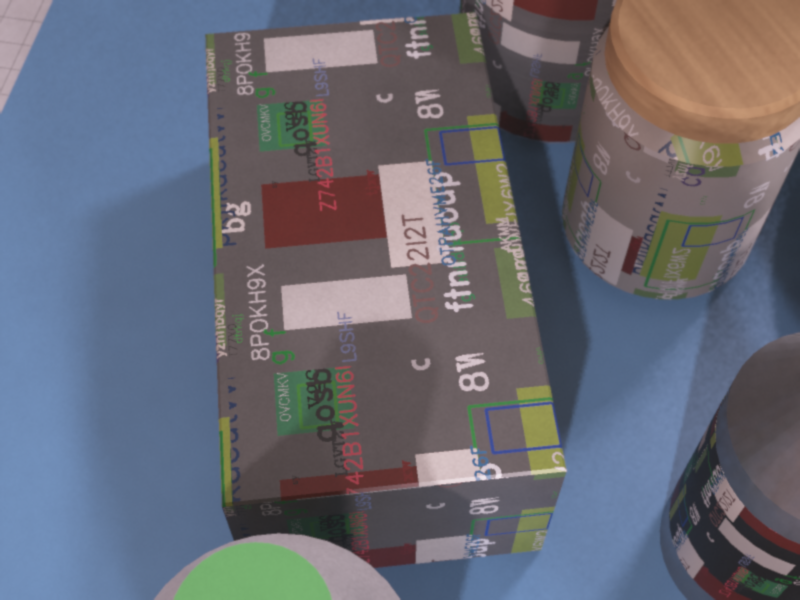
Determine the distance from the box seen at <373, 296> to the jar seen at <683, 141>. 10 cm
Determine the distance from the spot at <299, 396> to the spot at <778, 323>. 18 cm
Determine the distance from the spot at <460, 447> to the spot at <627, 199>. 10 cm
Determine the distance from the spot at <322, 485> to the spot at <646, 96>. 14 cm
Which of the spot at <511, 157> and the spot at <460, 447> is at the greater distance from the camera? the spot at <511, 157>
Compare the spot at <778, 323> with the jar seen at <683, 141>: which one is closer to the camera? the jar seen at <683, 141>
